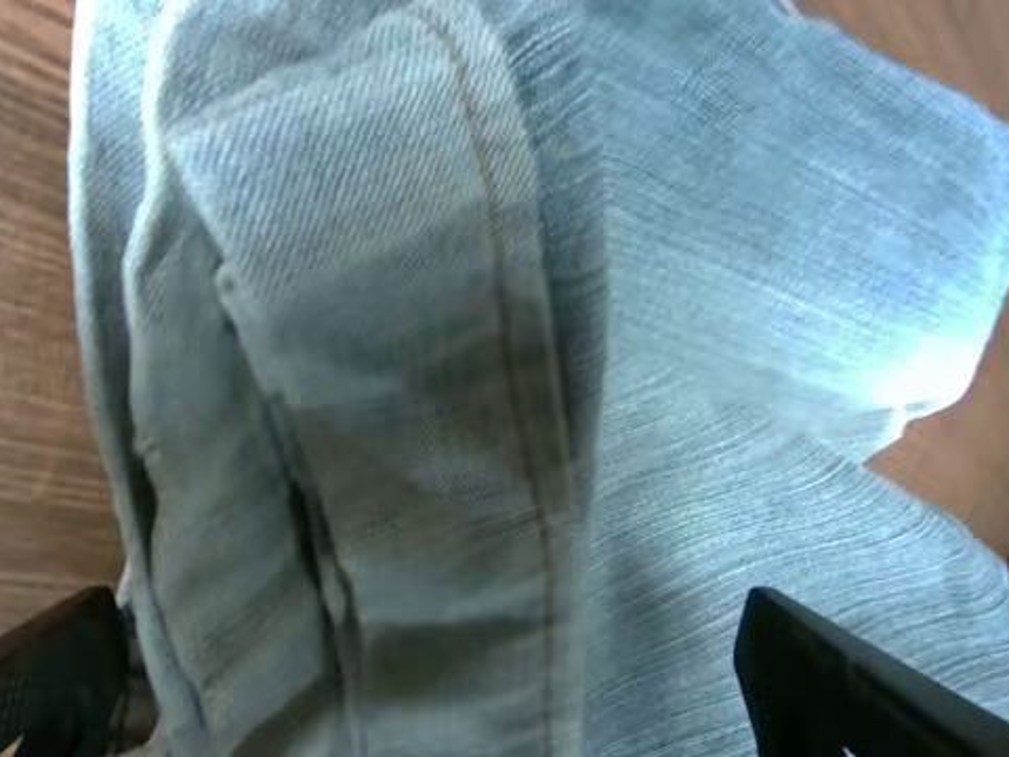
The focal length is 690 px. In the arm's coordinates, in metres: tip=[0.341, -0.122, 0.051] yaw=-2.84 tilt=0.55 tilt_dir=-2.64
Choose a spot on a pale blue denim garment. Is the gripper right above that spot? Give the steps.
Pale blue denim garment: at (301, 476)
Where the gripper would land: (322, 497)
Offset right in the image ≈ -0.003 m
Offset up in the image ≈ 0.005 m
Image right, in the arm's axes = (cos(yaw), sin(yaw)) = (cos(-2.84), sin(-2.84)) = (-0.955, -0.297)
Image up, in the arm's axes = (-sin(yaw), cos(yaw)) = (0.297, -0.955)
Move = offset right × image right + offset up × image up = -0.003 × (-0.955, -0.297) + 0.005 × (0.297, -0.955) = (0.004, -0.004) m
Target = tip + move = (0.341, -0.122) + (0.004, -0.004) = (0.345, -0.126) m
Distance to move = √(0.004² + (-0.004)²) = 0.006 m
Lined up (within 0.02 m)? 0.006 < 0.02, so yes
